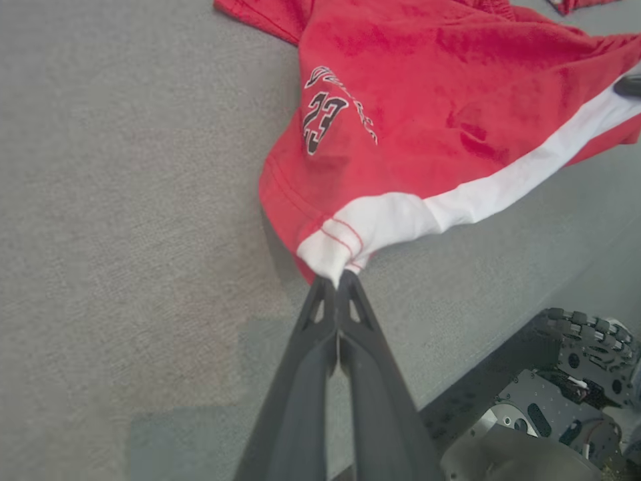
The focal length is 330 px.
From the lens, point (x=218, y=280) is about 0.22 metres away.
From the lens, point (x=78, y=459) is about 0.18 metres away.
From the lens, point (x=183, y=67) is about 0.25 metres away.
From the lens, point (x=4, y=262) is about 0.19 metres away.
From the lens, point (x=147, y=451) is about 0.19 metres away.
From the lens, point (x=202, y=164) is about 0.23 metres away.
